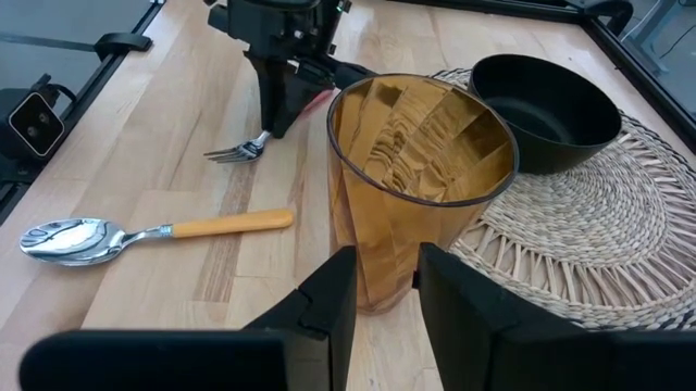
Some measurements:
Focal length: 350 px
Pushing the spoon near <76, 242> from its right side in the image, would it travel toward the middle or the edge of the photo?
A) the edge B) the middle
A)
If the amber faceted cup near <424, 148> tows the spoon near <76, 242> behind it, which way is the pair heading in the image, right or left?
A) right B) left
A)
A scan reads the image's pixels row by row starting from the bottom. Which does it reach first, the amber faceted cup near <424, 148> or the spoon near <76, 242>?
A) the amber faceted cup B) the spoon
B)
